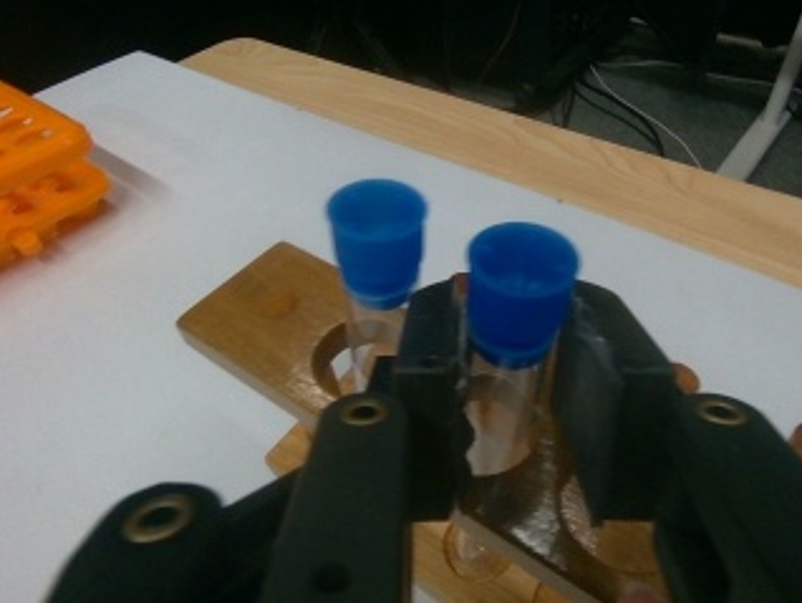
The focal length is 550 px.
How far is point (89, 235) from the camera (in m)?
0.292
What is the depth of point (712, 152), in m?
1.407
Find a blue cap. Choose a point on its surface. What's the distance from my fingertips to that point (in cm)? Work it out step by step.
Where the fingertips would meet: pixel (499, 331), depth ~ 11.2 cm
Blue cap: pixel (377, 208), depth ~ 9.0 cm
Forward = object depth - fingertip depth = 9.0 - 11.2 = -2.2 cm
Right of the fingertips ~ -2.2 cm
Down from the fingertips ~ -2.2 cm
Straight-line distance = sqrt(forward**2 + right**2 + down**2) = sqrt((-2.2)**2 + (-2.2)**2 + (-2.2)**2) = 3.8 cm
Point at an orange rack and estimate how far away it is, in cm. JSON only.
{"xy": [13, 180], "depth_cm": 25.7}
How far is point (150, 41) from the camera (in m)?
1.045
